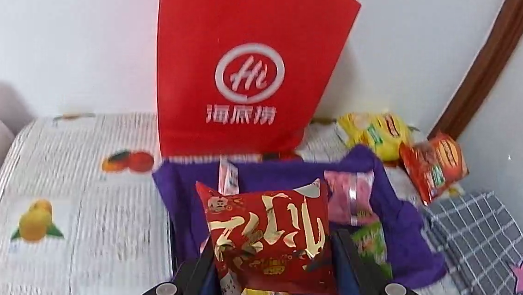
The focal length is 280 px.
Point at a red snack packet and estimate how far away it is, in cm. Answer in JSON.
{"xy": [270, 238], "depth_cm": 9.6}
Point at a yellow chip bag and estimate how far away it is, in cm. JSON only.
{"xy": [383, 133], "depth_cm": 51.4}
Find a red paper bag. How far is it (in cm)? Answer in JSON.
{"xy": [250, 46], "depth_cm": 29.9}
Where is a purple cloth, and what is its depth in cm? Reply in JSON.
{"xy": [416, 267], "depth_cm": 33.5}
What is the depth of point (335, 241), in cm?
10.8
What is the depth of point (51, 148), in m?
0.346
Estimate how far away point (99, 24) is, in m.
0.321
